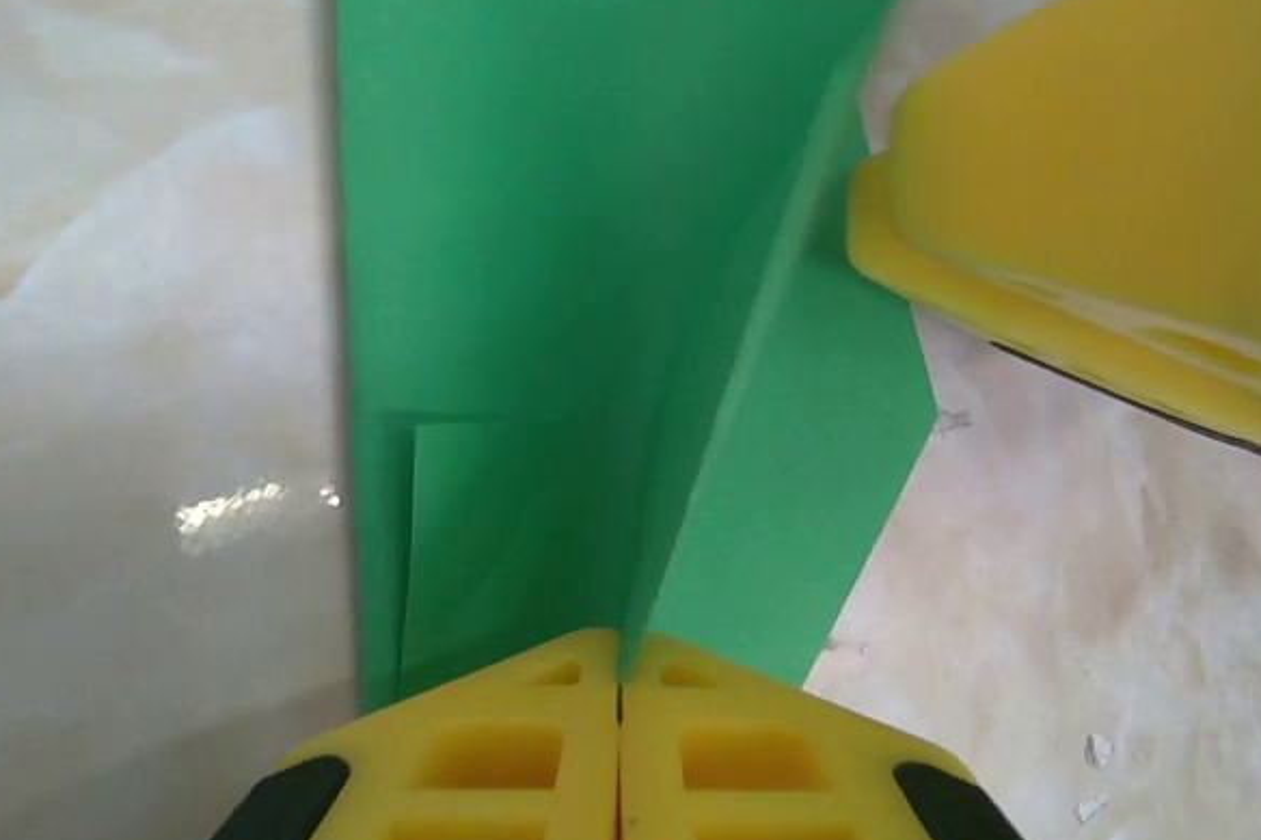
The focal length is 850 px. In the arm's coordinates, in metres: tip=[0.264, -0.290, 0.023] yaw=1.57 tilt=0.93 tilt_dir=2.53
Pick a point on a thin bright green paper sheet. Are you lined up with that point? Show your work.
Thin bright green paper sheet: at (642, 413)
Going straight down, the gripper lands at: (572, 665)
Gap right in the picture ≈ 0.009 m
Gap up in the picture ≈ 0.032 m
Picture right, in the arm's axes = (cos(yaw), sin(yaw)) = (cos(1.57), sin(1.57)) = (0.001, 1.000)
Picture up, in the arm's axes = (-sin(yaw), cos(yaw)) = (-1.000, 0.001)
Move = gap right × picture right + gap up × picture up = 0.009 × (0.001, 1.000) + 0.032 × (-1.000, 0.001) = (-0.032, 0.009) m
New position = tip + move = (0.264, -0.290) + (-0.032, 0.009) = (0.232, -0.281) m
Length of the move = √((-0.032)² + 0.009²) = 0.033 m
Lined up (within 0.02 m)? 0.033 ≥ 0.02, so no
